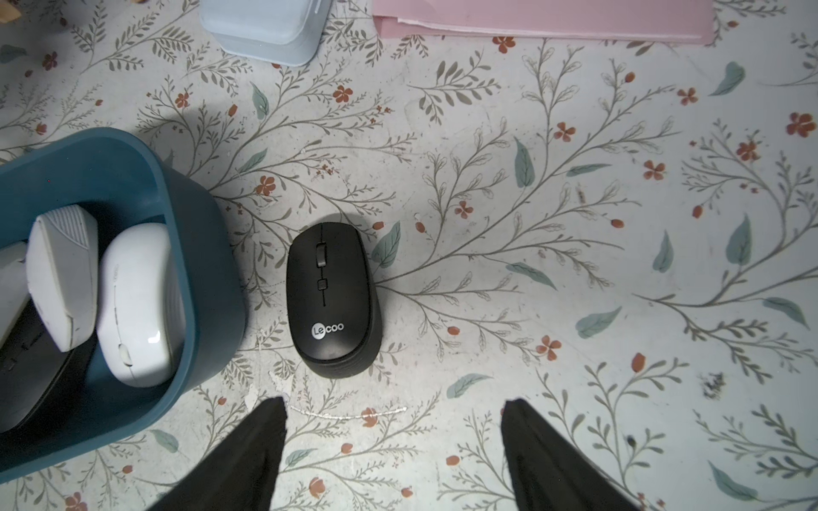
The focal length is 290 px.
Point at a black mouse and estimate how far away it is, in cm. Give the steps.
Pixel: (333, 309)
Endpoints: (287, 309), (375, 291)
Size in pixels = √((375 − 287)² + (309 − 291)²) = 90 px
Physical size ≈ 5.9 cm
Distance from the camera = focal length × physical size / size in pixels = 290 × 5.9 / 90 = 19.0 cm
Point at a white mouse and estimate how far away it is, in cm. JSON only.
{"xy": [140, 322], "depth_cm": 19.1}
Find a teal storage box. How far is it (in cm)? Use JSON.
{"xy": [100, 171], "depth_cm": 19.5}
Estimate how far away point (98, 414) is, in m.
0.21
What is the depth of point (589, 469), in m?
0.06
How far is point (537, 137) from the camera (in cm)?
20.7
